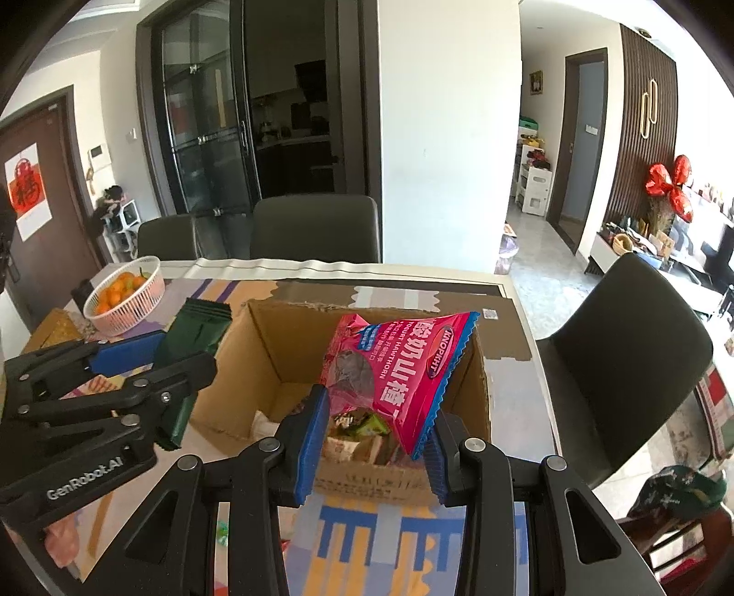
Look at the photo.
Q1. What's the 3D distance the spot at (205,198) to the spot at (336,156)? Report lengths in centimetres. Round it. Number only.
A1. 93

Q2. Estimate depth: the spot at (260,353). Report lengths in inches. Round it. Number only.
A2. 12

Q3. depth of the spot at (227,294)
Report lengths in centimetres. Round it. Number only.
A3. 56

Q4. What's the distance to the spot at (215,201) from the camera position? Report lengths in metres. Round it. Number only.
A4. 1.54

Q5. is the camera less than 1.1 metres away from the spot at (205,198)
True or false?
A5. False

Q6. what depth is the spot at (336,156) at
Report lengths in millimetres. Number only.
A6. 1392

